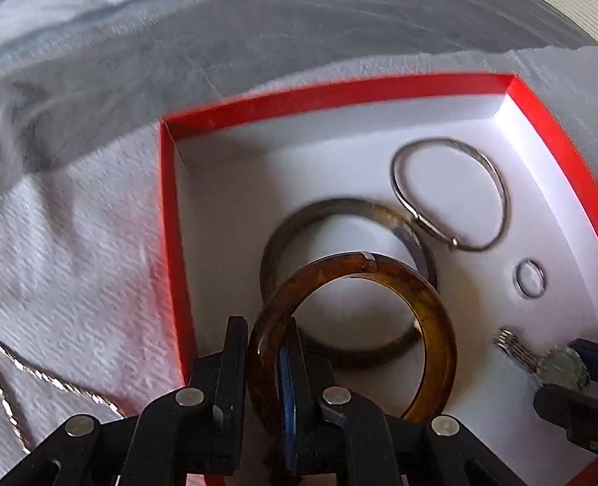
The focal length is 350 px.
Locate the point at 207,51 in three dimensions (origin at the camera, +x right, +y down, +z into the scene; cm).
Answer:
(-6.2, -13.7, 22.0)

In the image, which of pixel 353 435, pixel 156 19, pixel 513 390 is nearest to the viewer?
pixel 353 435

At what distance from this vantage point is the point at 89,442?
0.06m

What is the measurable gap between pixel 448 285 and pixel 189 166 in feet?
0.43

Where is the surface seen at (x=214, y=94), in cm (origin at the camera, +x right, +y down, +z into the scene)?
(-4.9, -8.9, 19.5)

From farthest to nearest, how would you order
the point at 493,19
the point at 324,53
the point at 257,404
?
the point at 493,19
the point at 324,53
the point at 257,404

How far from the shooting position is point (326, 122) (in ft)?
0.55

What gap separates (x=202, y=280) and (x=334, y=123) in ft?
0.33

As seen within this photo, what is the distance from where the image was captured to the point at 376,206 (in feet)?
0.52

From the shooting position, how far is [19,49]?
240 mm

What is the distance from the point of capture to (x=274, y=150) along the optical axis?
0.565 ft

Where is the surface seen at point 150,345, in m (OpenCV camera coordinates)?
(-0.058, 0.041, 0.127)

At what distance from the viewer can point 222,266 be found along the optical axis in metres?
0.14

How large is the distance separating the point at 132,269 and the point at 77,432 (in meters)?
0.09

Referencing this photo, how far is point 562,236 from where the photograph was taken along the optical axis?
16.4 cm

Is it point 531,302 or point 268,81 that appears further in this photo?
point 268,81

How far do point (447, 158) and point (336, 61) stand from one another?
10.1cm

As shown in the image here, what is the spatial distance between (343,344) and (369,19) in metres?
0.26

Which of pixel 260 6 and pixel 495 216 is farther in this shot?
pixel 260 6

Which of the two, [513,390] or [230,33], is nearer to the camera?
[513,390]

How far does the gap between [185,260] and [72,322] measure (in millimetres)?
62

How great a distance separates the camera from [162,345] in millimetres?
128

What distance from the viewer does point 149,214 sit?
0.507 feet
